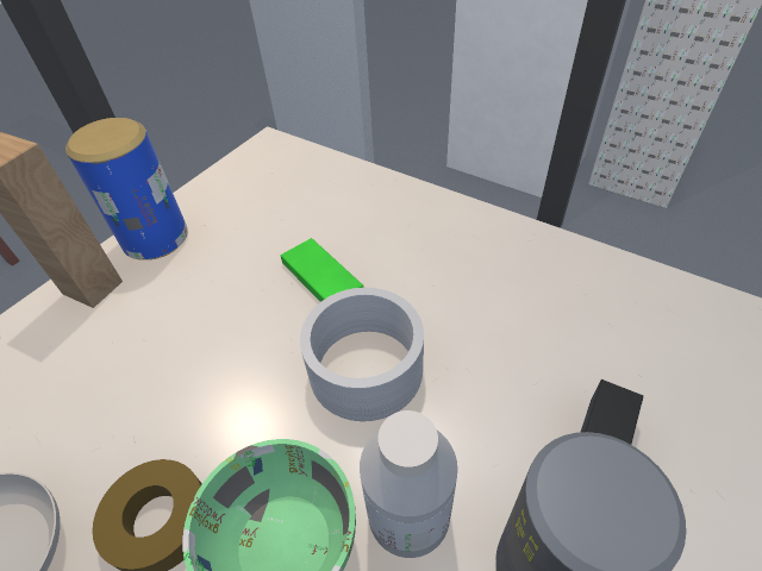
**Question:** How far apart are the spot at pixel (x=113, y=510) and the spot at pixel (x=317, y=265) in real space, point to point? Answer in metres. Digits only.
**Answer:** 0.246

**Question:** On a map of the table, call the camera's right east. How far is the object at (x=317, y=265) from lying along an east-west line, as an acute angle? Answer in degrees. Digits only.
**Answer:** 51

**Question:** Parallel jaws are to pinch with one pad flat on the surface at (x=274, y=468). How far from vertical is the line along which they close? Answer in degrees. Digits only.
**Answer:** 67

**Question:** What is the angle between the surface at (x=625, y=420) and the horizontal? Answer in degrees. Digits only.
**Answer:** 0

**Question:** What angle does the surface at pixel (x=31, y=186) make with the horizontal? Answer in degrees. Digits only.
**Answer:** 90

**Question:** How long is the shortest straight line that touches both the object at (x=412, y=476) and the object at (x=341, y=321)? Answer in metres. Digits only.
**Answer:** 0.044

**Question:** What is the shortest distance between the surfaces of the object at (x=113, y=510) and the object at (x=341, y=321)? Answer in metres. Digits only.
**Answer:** 0.098

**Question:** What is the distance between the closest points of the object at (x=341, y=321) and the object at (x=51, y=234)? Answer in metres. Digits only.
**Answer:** 0.211

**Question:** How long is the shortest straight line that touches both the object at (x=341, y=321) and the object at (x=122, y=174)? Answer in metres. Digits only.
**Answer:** 0.195

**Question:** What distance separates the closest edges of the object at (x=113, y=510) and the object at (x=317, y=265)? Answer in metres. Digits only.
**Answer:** 0.167

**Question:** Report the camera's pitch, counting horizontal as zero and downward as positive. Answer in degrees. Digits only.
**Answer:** 48

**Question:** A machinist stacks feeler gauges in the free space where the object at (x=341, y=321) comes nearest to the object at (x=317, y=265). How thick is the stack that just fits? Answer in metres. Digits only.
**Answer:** 0.019

